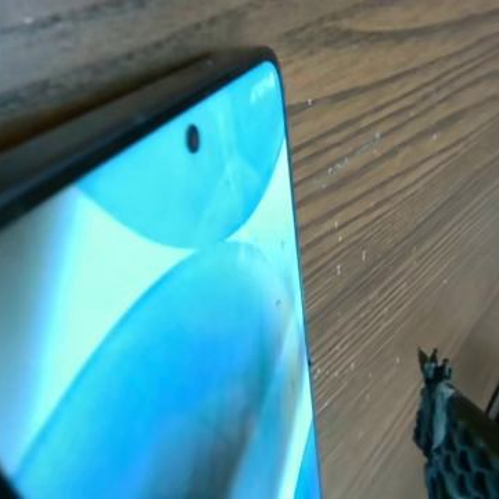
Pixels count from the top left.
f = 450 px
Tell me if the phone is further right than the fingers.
no

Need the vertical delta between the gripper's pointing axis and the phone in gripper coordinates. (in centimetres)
Moving 4.0 cm up aligns it.

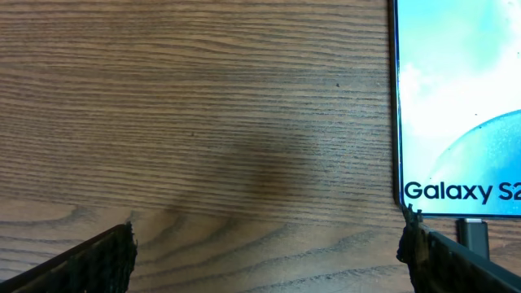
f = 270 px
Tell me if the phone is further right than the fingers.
yes

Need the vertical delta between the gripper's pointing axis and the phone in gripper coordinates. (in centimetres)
Moving 6.3 cm up aligns it.

